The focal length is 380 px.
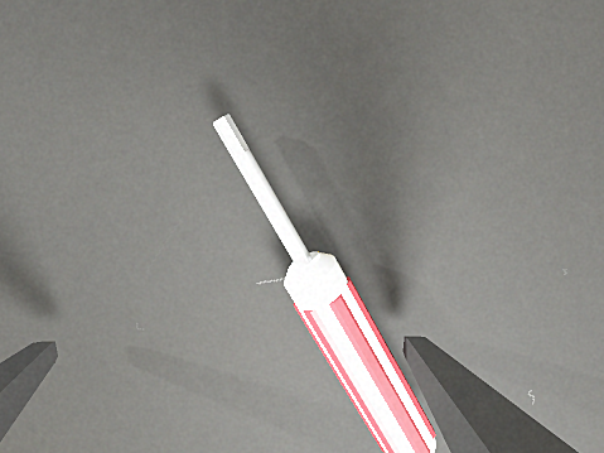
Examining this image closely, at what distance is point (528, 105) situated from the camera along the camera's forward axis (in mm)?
107

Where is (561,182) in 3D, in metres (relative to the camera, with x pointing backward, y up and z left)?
(-0.115, 0.013, -0.073)

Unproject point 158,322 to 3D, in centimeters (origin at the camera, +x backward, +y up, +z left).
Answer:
(-11.7, -3.0, 4.5)

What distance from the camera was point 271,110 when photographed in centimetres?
10.1

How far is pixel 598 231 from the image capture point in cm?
12.1

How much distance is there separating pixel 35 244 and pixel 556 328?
0.161m

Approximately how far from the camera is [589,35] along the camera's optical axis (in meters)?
0.103

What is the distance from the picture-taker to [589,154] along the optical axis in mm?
113

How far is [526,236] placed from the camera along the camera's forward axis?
0.119 metres

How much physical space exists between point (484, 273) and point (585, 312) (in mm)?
36

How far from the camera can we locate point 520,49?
0.336 ft

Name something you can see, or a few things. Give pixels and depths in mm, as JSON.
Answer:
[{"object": "screwdriver", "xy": [342, 327], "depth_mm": 104}]

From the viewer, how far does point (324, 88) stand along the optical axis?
0.101 m
